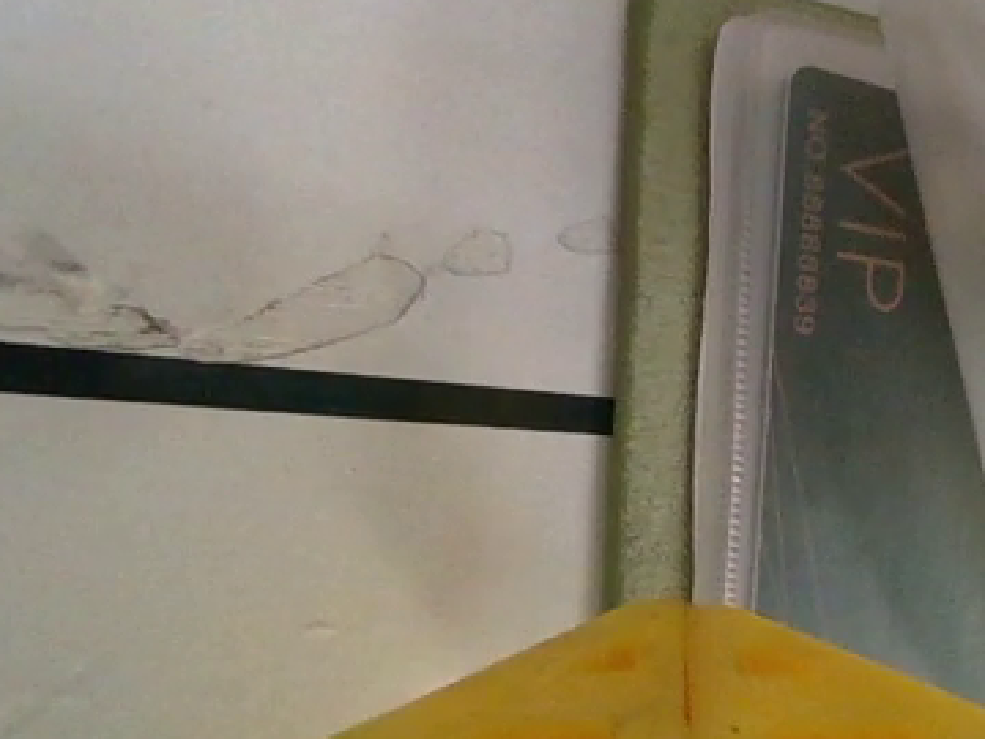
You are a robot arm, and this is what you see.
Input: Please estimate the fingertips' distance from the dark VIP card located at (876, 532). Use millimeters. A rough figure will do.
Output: 38 millimetres
